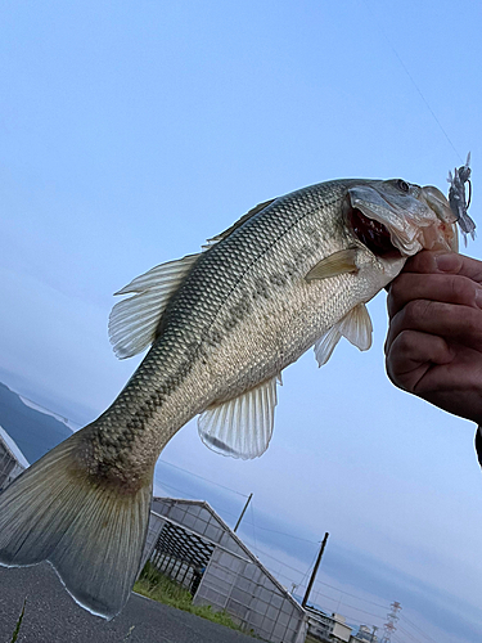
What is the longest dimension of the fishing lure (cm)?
Somewhere around 8.0 centimeters.
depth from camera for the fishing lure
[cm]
It's roughly 66.1 centimeters from the lens.
